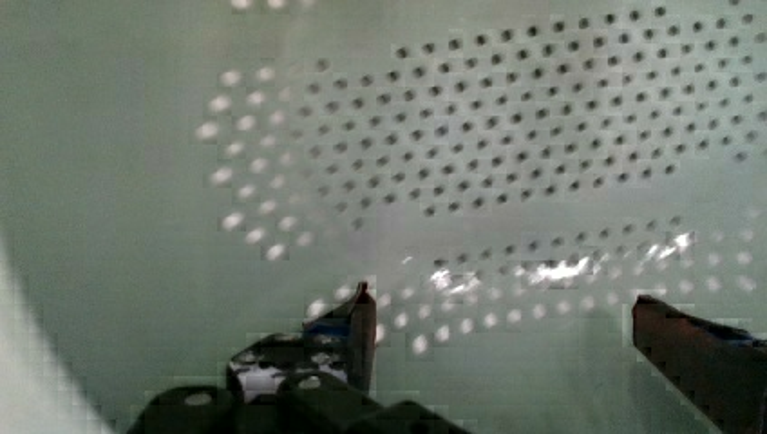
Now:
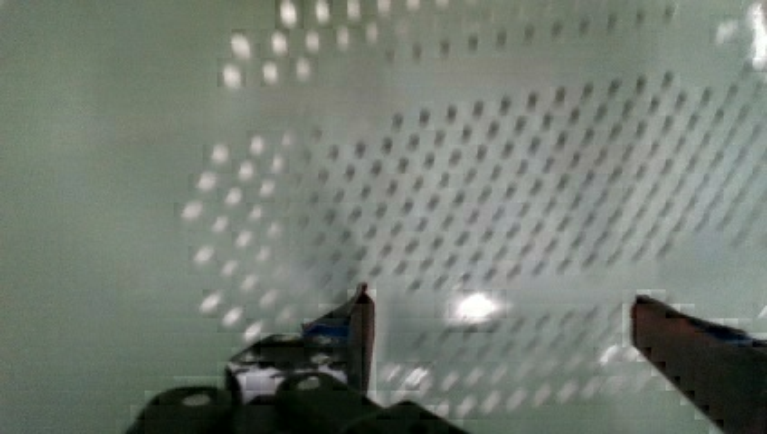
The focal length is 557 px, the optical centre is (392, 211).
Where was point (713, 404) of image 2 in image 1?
on the gripper
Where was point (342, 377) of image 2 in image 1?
on the gripper
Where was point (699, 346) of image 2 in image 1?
on the gripper
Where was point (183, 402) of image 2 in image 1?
on the gripper
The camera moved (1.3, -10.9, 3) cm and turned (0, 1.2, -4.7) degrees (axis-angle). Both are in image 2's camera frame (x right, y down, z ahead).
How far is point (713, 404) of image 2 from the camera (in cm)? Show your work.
Same point in image 1: it moves with the camera, so can't triangulate
Estimated depth ≈ 13.1 cm
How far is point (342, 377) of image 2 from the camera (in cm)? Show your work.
Same point in image 1: it moves with the camera, so can't triangulate
Estimated depth ≈ 10.9 cm
